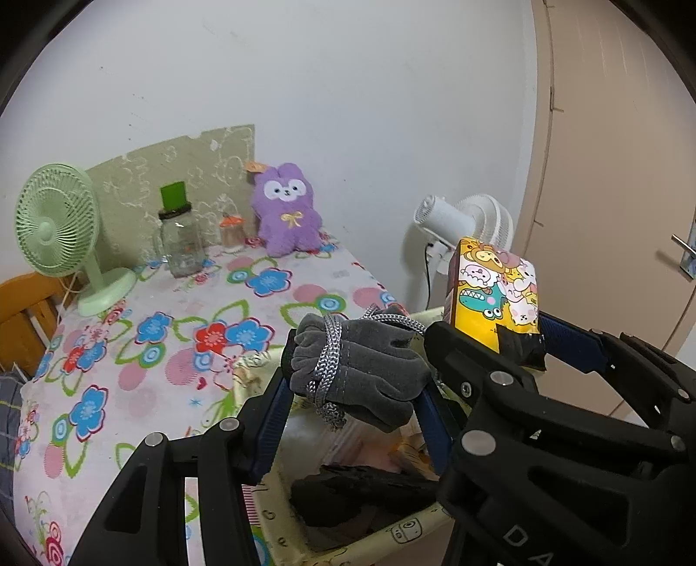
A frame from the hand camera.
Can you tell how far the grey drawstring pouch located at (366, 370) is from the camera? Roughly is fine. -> 10 centimeters
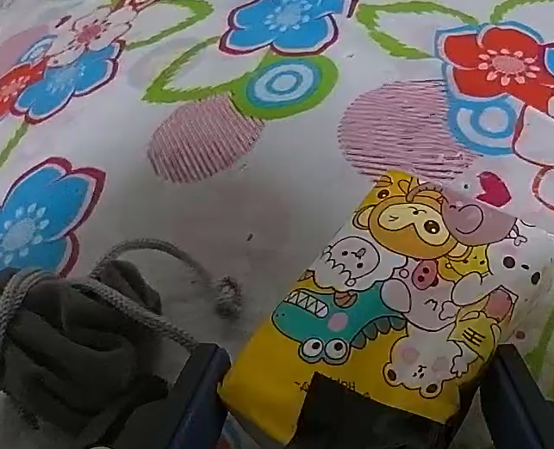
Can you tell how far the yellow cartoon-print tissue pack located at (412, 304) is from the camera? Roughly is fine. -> 11 centimeters
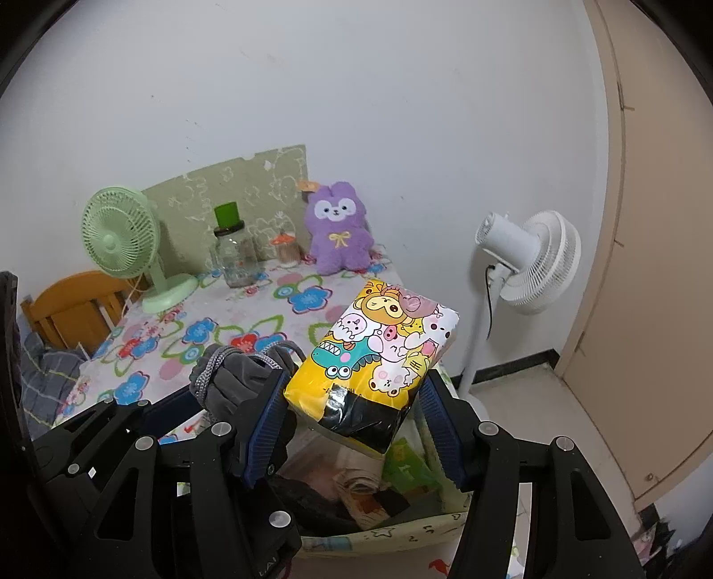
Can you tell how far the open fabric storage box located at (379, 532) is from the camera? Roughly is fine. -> 11 centimeters
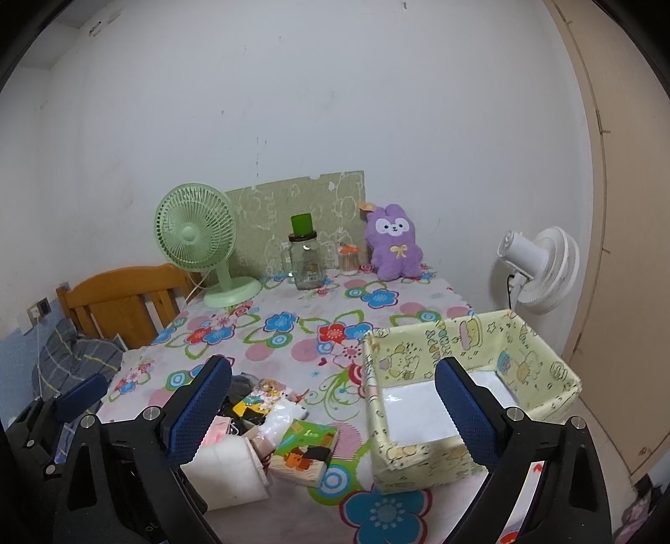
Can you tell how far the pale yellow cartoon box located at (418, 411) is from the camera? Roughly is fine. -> 26 centimeters
